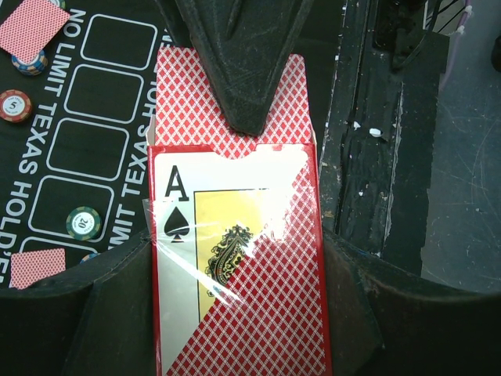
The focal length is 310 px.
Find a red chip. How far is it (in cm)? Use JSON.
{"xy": [16, 106], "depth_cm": 37.8}
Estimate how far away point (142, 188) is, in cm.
39.3
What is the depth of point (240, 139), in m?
0.12
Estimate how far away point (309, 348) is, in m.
0.11
